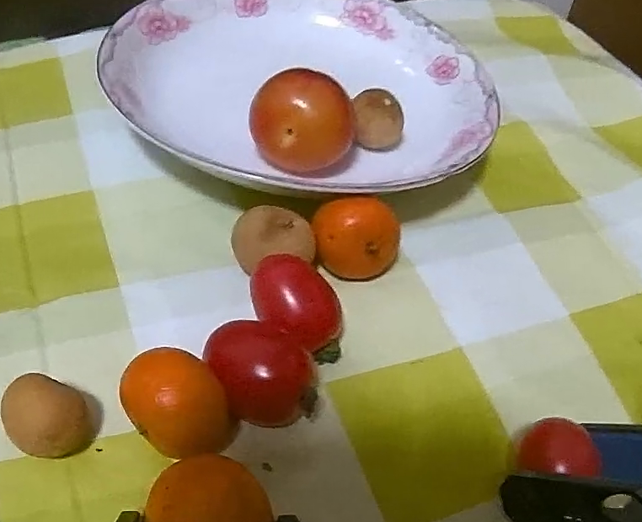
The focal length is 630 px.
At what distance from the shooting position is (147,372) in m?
0.170

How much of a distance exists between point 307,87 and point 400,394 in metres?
0.125

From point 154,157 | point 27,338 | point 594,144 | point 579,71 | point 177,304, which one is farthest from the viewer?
point 579,71

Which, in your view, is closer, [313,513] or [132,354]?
[313,513]

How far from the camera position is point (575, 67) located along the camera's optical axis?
1.251 feet

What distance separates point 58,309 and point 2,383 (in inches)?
1.39

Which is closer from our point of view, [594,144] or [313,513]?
[313,513]

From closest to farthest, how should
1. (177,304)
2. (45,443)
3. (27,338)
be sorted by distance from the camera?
(45,443) < (27,338) < (177,304)

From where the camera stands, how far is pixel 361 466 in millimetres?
194

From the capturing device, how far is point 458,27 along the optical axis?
392mm

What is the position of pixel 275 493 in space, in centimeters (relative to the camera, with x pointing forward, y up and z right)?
(18.2, -7.0, -1.3)

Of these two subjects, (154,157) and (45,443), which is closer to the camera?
(45,443)

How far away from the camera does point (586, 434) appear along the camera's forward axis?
18.4cm

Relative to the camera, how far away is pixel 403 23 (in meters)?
0.337

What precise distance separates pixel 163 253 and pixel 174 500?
121mm

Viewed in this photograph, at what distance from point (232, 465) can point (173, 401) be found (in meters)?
0.030

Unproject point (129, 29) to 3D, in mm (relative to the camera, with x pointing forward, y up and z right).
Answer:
(292, 119, -90)

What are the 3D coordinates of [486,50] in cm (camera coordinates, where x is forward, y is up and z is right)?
(37.6, 13.5, 10.7)

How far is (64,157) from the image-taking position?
0.875 feet

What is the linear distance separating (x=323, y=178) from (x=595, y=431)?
14.8 centimetres

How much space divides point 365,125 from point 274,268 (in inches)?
3.87

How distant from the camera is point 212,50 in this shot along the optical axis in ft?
1.060

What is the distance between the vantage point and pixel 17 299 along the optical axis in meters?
0.211
